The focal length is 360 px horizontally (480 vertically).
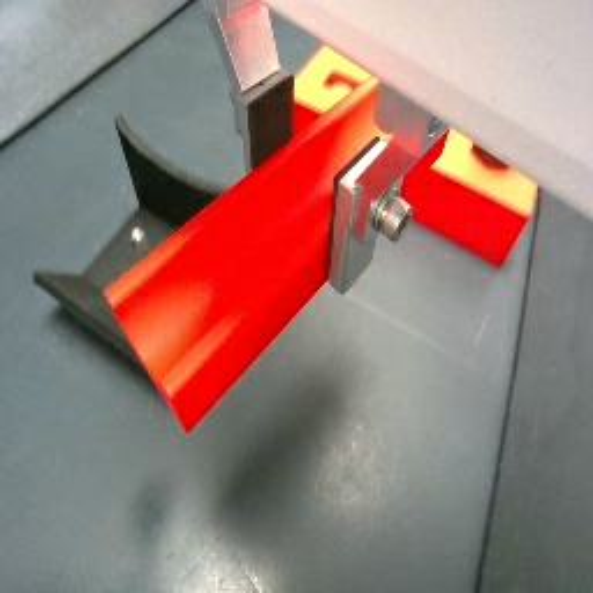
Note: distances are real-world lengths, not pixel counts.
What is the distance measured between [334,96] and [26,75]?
0.329 metres

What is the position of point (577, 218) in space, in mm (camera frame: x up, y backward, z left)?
(51, -311, -250)

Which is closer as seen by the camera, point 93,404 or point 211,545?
point 211,545

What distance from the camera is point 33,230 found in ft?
1.055

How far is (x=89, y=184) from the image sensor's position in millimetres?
352

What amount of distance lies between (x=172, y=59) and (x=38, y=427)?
0.367 m

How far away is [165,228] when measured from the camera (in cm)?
31.8

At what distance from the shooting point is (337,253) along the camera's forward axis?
13.9 centimetres

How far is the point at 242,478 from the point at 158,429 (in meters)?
0.063

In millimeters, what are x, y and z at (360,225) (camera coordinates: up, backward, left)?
(19, -128, -25)

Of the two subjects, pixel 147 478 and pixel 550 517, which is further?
pixel 147 478

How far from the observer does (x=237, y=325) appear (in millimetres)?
124

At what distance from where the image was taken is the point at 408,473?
238 millimetres

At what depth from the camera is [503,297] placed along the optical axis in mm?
306

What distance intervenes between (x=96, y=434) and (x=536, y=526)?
0.274 meters

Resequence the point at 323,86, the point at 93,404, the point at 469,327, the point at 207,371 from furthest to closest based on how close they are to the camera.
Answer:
the point at 323,86
the point at 469,327
the point at 93,404
the point at 207,371

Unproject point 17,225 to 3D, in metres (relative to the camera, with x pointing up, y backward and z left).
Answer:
(0.048, -0.324, 0.247)

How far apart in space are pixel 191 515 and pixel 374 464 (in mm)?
120

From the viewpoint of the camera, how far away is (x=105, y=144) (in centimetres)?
37.9

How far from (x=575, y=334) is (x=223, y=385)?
0.830 ft

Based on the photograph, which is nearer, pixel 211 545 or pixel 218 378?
pixel 218 378

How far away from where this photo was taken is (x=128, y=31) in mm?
460

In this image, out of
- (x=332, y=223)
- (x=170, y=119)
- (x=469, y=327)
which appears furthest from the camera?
(x=170, y=119)
